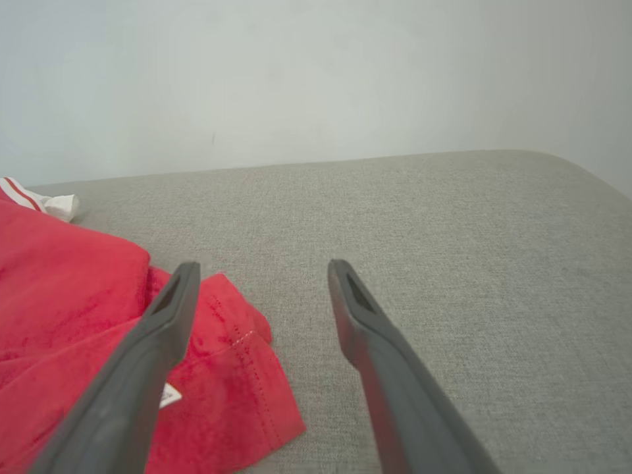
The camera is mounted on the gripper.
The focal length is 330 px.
which of the spot at pixel [355, 418] and the spot at pixel [120, 137] does the camera see from farther away
=> the spot at pixel [120, 137]
What is the distance between the camera and the spot at pixel [538, 62]? Answer in millimeters.
=> 510 millimeters
Estimate the camera's range to the spot at pixel [540, 201]. Answer in millimeters.
=> 310 millimeters
Checking: how far is the spot at pixel [294, 118] from the spot at pixel [338, 428]? Answer in millimeters.
=> 493 millimeters
Work out how far the spot at pixel [120, 137] is from the spot at pixel [540, 201]. Answer in millimeters.
=> 621 millimeters
Which of these is closer to the viewer: the spot at pixel [338, 428] or the spot at pixel [368, 252]?
=> the spot at pixel [338, 428]
